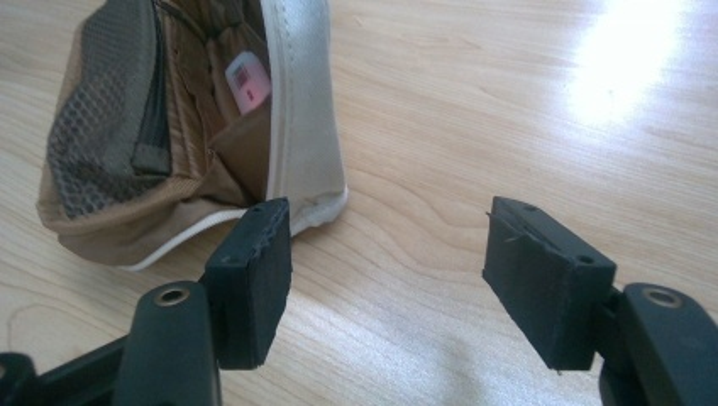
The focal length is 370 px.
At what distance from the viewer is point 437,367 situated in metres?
0.130

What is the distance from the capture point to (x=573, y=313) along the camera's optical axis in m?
0.070

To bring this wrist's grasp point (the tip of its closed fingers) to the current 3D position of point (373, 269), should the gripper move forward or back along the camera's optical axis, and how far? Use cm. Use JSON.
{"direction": "forward", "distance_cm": 4.3}

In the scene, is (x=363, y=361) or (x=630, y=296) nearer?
(x=630, y=296)

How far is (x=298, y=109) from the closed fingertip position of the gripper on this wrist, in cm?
5.2

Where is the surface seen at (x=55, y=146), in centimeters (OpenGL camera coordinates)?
(-12.8, 2.4, -15.4)

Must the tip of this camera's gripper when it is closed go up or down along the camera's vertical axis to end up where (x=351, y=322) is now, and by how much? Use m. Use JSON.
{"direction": "down", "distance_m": 0.040}

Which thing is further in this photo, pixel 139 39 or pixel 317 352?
pixel 139 39

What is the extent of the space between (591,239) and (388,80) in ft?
0.509

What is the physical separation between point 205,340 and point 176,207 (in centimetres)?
10.9

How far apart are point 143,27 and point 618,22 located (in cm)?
32.2

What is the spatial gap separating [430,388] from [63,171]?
16.5 centimetres

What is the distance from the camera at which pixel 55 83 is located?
0.280 metres

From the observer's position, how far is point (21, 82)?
285 millimetres

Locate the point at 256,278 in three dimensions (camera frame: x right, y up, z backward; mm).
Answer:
(-20, -15, -72)

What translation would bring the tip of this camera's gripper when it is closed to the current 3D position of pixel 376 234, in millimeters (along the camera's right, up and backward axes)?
(0, -8, -55)

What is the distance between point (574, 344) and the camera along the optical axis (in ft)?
0.237

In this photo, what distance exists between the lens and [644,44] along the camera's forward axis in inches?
9.95

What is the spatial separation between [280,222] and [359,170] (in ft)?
0.359

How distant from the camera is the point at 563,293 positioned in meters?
0.071

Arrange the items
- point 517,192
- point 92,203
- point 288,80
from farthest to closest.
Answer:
point 517,192, point 92,203, point 288,80

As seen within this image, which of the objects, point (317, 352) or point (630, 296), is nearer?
point (630, 296)

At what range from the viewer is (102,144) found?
0.491 feet

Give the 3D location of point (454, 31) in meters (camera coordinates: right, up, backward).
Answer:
(0.075, 0.133, -0.285)

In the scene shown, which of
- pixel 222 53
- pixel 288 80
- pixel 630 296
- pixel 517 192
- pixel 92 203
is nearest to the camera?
pixel 630 296

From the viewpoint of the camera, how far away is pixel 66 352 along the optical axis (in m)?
0.145

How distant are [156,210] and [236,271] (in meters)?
0.098
